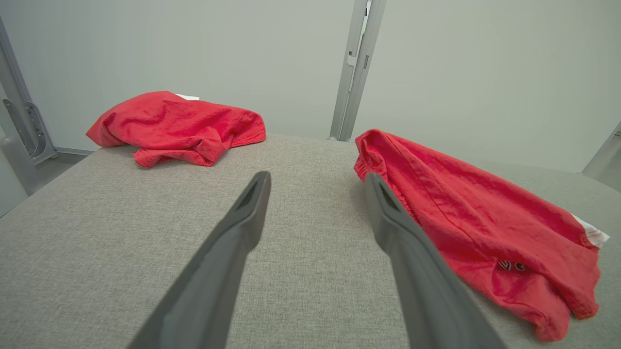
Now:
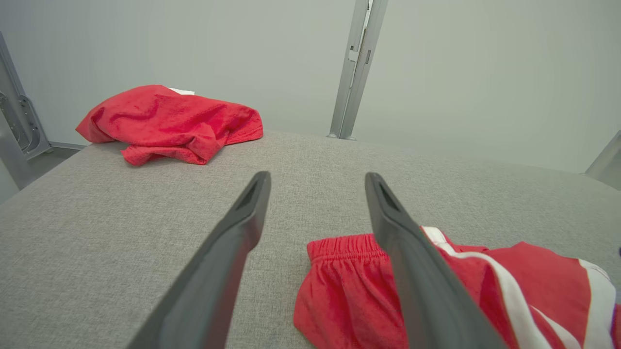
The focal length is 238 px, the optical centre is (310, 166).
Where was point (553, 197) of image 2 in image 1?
[547, 194]
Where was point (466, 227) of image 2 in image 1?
hidden
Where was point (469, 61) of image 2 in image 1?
[464, 65]
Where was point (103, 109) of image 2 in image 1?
[114, 114]
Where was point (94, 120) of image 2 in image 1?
[106, 125]
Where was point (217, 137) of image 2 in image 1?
[223, 140]
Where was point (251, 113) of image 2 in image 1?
[254, 117]
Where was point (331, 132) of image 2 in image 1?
[331, 134]
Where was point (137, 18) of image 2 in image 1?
[142, 26]
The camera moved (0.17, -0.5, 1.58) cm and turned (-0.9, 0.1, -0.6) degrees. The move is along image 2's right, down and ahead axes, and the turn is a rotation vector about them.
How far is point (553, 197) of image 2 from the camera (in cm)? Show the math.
In image 1: (547, 194)
Lens distortion: too large to triangulate
Depth by eye ~ 38.1 cm
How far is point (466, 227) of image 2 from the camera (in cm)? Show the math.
In image 1: hidden, so can't triangulate
Depth by eye ~ 27.8 cm
